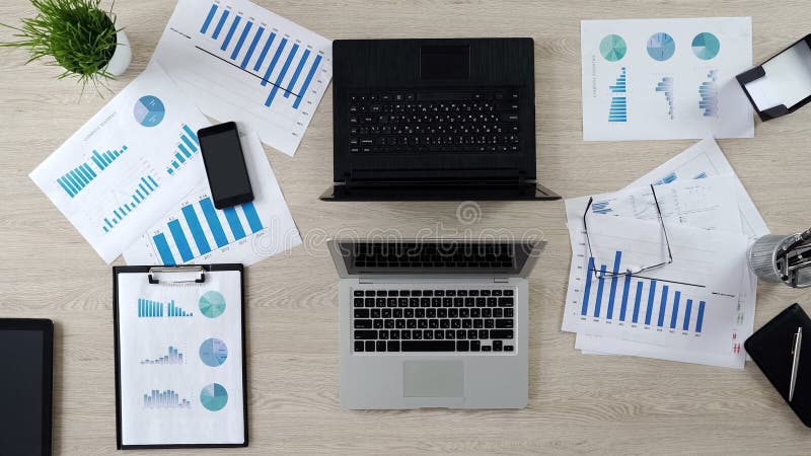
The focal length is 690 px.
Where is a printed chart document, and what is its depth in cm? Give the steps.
Position in the image: (126, 164)
Opposite edges: (75, 225), (182, 95)
Size in the image = √((182 − 75)² + (225 − 95)²) = 168 px
Physical size ≈ 29.9 cm
Distance from the camera = focal length × physical size ÷ size in the image = 690 × 29.9 ÷ 168 = 122.8 cm
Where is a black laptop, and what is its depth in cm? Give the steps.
Position in the image: (435, 120)
Opposite edges: (334, 118), (534, 124)
Size in the image = √((534 − 334)² + (124 − 118)²) = 200 px
Physical size ≈ 33.7 cm
Distance from the camera = focal length × physical size ÷ size in the image = 690 × 33.7 ÷ 200 = 116.3 cm
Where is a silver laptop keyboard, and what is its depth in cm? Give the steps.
Position in the image: (434, 320)
Opposite edges: (353, 320), (513, 320)
Size in the image = 513 − 353 = 160 px
Physical size ≈ 27.5 cm
Distance from the camera = focal length × physical size ÷ size in the image = 690 × 27.5 ÷ 160 = 118.6 cm
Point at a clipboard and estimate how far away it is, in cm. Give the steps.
Position in the image: (179, 357)
Opposite edges: (175, 268), (183, 446)
Size in the image = √((183 − 175)² + (446 − 268)²) = 178 px
Physical size ≈ 31.3 cm
Distance from the camera = focal length × physical size ÷ size in the image = 690 × 31.3 ÷ 178 = 121.3 cm
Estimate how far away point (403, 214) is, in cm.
122.6
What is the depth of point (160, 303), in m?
1.222
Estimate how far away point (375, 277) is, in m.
1.189
